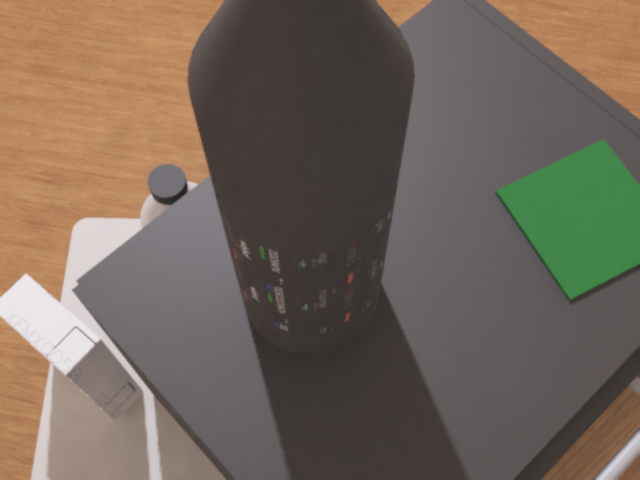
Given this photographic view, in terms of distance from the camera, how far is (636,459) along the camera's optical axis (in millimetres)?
657

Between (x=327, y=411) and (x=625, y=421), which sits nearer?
(x=327, y=411)

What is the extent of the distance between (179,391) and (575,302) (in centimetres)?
25.5

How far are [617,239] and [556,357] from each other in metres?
0.092

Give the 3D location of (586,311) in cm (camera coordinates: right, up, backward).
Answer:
(16.9, -4.5, -52.4)

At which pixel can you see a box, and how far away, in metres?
[69,346], 0.635 metres

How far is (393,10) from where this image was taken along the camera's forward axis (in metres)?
2.002

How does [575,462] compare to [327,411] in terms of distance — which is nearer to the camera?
[327,411]

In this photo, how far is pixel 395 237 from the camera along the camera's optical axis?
1.793 ft

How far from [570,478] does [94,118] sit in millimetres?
1492

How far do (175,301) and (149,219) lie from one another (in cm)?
17.2

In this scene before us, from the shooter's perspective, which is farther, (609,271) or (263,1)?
(609,271)

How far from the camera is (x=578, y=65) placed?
1932 mm

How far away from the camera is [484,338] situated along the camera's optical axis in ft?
1.698

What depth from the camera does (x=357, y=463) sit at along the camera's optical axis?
0.486 meters

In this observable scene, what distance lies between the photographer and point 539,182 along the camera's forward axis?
55.9 cm

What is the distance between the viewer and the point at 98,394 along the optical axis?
702mm

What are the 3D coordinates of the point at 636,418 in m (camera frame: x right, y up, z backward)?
(0.257, -0.145, -0.671)
